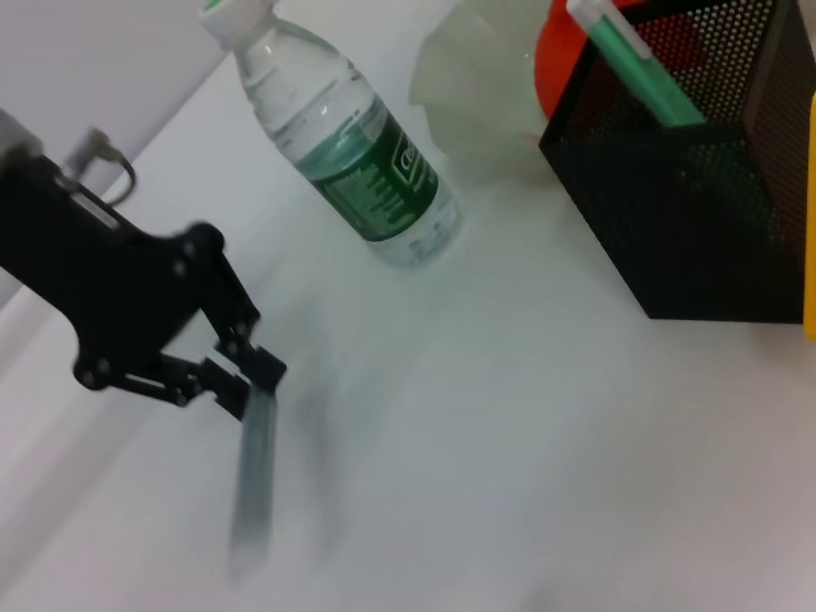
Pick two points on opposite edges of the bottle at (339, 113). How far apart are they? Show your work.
Physical span ≈ 5.8 cm
Edge pixels: (285, 157), (372, 88)
Apparent span = √((372 - 285)² + (157 - 88)²) = 111 px
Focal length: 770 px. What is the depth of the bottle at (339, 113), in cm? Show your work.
Depth = focal length · physical span / apparent span = 770 · 5.8 / 111 = 40.2 cm
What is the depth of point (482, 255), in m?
0.43
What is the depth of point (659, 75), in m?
0.29
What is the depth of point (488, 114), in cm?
47.6
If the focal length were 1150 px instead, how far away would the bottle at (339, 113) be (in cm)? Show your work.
Depth = focal length · physical span / apparent span = 1150 · 5.8 / 111 = 60.1 cm
